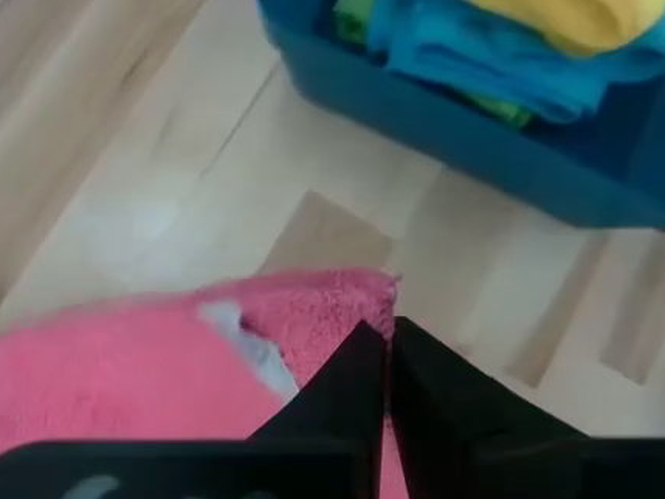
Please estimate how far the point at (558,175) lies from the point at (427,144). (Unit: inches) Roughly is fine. Estimated: 2 inches.
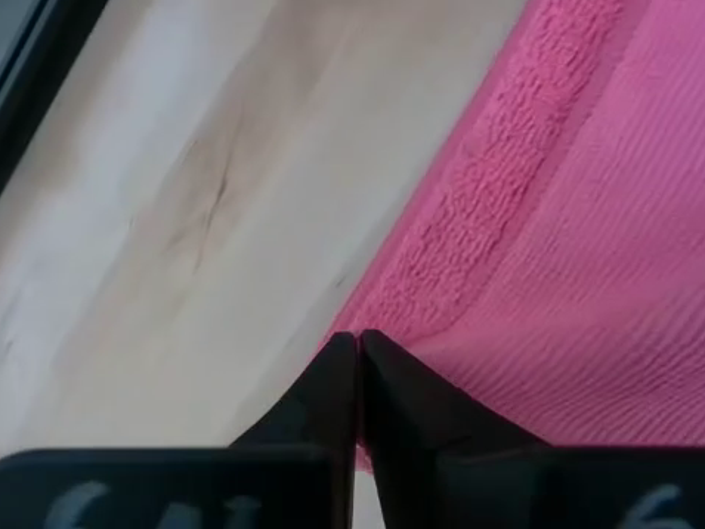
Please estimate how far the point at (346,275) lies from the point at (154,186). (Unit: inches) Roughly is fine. Estimated: 4 inches.
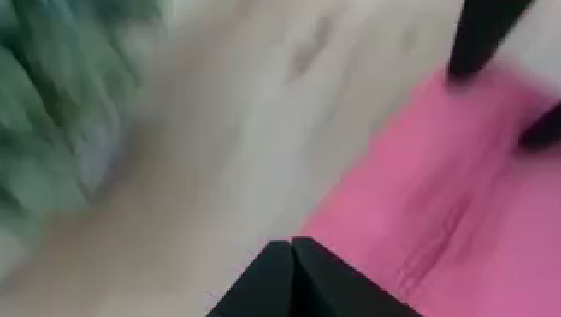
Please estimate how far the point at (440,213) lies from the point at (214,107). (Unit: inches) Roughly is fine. Estimated: 4 inches.
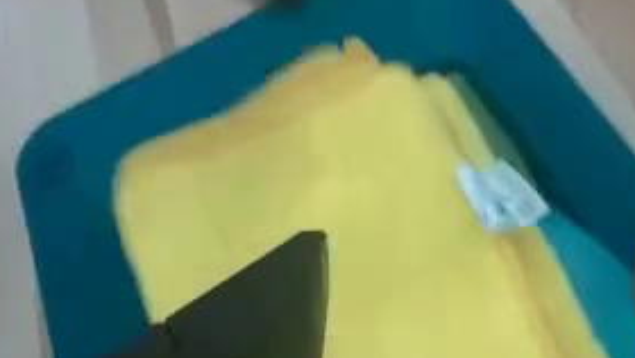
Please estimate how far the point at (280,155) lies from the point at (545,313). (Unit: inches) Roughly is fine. Estimated: 4 inches.
